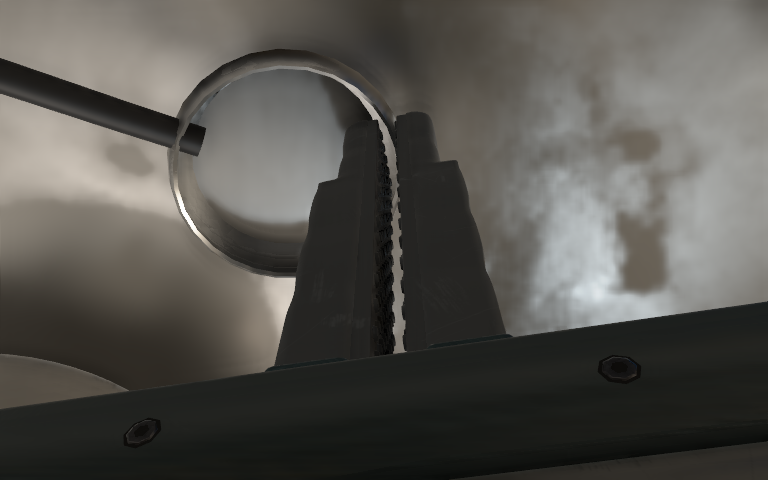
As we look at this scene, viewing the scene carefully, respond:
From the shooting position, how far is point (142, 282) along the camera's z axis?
0.271 m

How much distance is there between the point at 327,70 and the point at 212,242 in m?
0.072

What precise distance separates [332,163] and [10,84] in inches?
3.93

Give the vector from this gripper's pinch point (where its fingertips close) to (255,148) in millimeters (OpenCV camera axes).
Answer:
(-48, -1, 6)

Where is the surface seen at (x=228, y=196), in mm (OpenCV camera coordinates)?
(-56, -16, 218)

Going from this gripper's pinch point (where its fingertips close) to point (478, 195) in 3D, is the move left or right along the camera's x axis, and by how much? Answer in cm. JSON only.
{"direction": "right", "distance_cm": 3.6}

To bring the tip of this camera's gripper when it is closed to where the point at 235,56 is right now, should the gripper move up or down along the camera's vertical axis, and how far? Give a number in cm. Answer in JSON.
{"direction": "up", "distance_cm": 3.7}

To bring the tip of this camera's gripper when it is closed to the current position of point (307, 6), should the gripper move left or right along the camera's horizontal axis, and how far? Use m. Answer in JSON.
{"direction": "left", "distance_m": 0.030}

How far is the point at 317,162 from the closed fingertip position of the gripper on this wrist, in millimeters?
29

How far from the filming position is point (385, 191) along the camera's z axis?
176 millimetres

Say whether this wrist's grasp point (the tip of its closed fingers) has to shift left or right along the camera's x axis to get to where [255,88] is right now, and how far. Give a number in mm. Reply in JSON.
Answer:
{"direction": "left", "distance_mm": 46}

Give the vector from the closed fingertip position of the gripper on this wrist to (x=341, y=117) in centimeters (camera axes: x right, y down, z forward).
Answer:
(-1.8, -1.2, 0.6)

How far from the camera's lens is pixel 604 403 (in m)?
0.067

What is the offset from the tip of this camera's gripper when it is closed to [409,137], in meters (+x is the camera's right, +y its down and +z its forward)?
(0.004, 0.000, -0.027)

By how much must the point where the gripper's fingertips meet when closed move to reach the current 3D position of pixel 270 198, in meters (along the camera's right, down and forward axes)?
(-0.044, 0.015, 0.015)

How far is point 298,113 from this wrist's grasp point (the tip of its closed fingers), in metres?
0.035

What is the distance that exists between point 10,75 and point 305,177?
9.4 centimetres

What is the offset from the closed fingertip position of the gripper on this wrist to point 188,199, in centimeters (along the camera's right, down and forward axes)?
(-7.0, 1.6, 0.4)

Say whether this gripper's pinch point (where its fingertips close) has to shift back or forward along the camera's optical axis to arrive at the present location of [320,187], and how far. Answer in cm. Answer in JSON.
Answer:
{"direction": "back", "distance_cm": 4.6}

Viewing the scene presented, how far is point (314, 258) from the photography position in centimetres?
12.7
